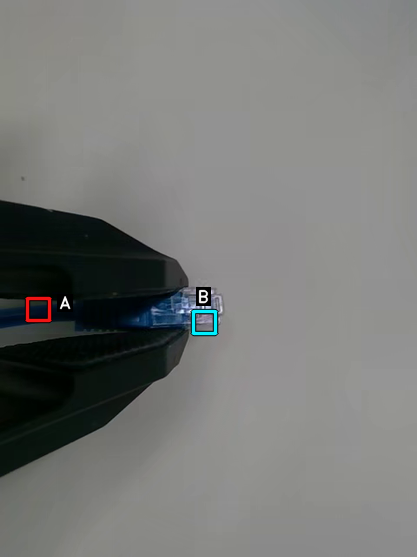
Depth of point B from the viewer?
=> 9.6 cm
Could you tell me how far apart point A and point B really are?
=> 4.3 cm
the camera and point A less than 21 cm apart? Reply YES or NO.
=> YES
